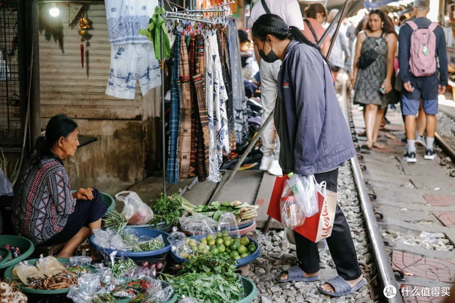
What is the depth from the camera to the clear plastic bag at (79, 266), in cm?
407.0
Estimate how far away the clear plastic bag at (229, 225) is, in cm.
484.0
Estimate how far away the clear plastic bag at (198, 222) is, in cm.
484.2
